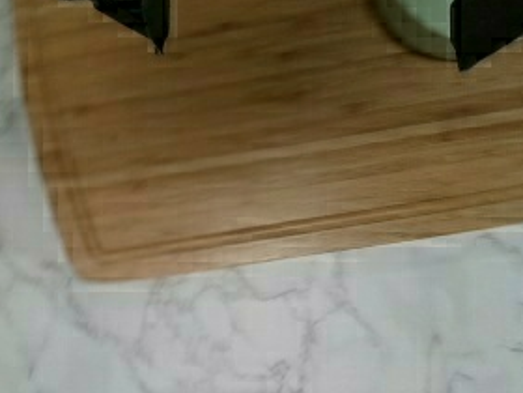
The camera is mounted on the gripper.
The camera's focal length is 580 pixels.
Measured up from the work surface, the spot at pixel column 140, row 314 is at 0.0 centimetres.
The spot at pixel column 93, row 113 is 1.5 centimetres above the work surface.
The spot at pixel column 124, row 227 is 1.5 centimetres above the work surface.
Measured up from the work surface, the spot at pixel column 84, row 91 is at 1.5 centimetres.
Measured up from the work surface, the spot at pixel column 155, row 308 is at 0.0 centimetres.
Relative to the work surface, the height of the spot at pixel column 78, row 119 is 1.5 centimetres.
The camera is 41.3 centimetres above the work surface.
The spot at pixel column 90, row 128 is 1.5 centimetres above the work surface.
